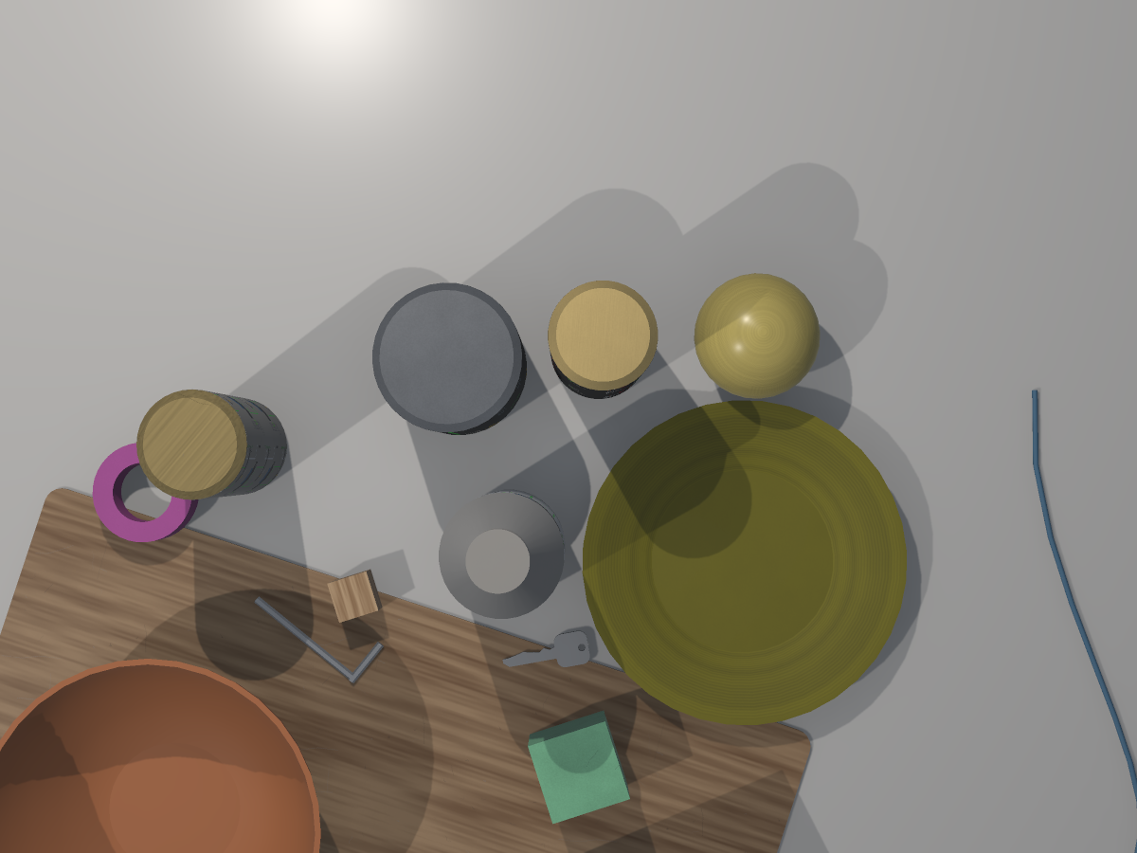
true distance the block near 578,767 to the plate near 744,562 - 0.144 meters
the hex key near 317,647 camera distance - 1.008 meters
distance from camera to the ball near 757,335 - 0.950 meters
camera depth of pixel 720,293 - 0.969 meters
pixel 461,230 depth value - 1.018 meters
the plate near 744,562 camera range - 1.008 meters
